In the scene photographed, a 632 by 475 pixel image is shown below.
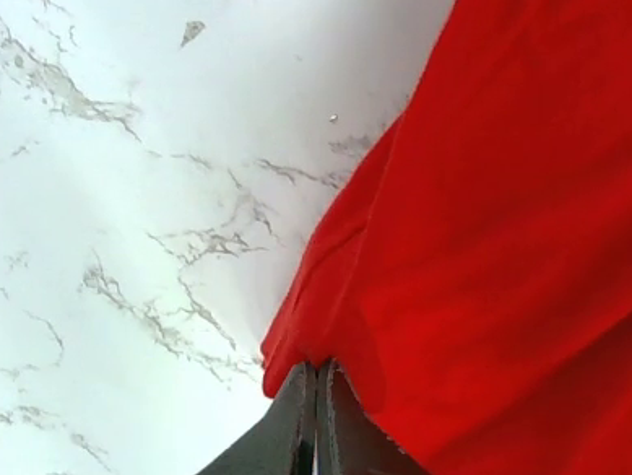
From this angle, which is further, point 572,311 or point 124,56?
point 124,56

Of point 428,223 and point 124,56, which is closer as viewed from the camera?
point 428,223

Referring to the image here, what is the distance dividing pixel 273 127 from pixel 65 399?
6.58 inches

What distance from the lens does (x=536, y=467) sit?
0.732ft

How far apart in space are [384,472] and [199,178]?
19.0 centimetres

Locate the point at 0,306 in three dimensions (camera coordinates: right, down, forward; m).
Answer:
(-0.147, 0.032, 0.297)

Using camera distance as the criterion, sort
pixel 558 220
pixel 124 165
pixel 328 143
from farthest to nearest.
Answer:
pixel 124 165 > pixel 328 143 > pixel 558 220

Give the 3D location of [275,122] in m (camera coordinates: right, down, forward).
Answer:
(-0.015, -0.042, 0.242)

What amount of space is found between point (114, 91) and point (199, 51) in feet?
0.131

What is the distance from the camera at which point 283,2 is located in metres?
0.232

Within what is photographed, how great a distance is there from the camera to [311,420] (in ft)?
0.346

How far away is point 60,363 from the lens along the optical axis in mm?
295

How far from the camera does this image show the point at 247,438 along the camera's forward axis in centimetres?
9.6

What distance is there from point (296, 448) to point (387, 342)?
0.133 meters

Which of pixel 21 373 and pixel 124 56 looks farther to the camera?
pixel 21 373

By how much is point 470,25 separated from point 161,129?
0.122m

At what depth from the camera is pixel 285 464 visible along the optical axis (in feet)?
0.278

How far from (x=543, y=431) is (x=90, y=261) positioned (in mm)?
197

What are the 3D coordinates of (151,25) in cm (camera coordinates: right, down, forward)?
(-6.1, -7.9, 24.7)

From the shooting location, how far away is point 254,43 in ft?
0.780

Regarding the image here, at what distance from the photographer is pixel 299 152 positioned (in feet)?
0.793

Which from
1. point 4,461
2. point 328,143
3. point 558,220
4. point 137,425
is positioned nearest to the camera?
point 558,220

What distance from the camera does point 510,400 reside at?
222mm
